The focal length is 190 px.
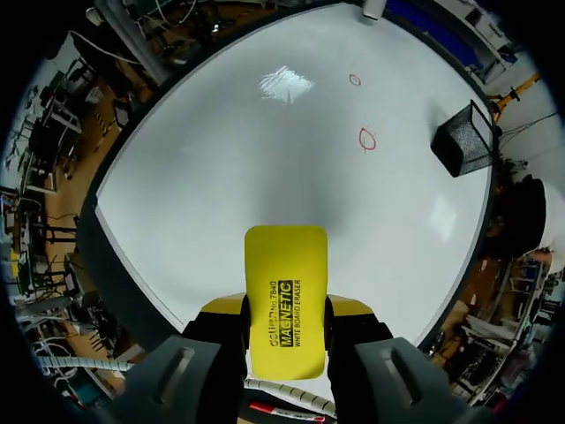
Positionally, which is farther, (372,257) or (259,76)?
(259,76)

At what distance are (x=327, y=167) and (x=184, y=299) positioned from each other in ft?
0.788

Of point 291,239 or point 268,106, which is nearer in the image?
point 291,239

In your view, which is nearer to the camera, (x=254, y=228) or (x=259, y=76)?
(x=254, y=228)

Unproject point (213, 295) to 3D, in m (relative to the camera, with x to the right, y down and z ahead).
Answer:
(-0.088, 0.095, 0.196)

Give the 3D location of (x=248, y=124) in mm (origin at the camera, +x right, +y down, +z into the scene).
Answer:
(-49, -116, 213)

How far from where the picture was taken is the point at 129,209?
20.3 centimetres

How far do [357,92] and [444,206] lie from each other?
0.710ft

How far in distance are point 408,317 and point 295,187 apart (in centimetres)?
23.9

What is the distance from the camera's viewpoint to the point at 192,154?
8.27 inches

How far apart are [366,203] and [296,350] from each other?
6.88 inches

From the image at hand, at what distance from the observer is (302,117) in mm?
214

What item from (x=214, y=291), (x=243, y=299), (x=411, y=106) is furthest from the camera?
(x=411, y=106)

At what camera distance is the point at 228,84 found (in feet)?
0.721

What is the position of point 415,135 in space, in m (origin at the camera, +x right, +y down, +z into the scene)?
(0.196, -0.123, 0.215)

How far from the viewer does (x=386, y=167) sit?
21.0 cm

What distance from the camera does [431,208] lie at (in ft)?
0.676

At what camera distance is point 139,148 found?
0.212 meters

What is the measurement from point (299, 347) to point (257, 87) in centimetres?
29.5

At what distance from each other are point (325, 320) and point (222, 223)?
156 millimetres

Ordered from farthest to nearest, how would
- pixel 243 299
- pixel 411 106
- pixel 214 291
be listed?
pixel 411 106 → pixel 214 291 → pixel 243 299

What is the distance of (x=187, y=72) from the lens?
0.738 ft

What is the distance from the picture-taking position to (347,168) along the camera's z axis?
209 millimetres
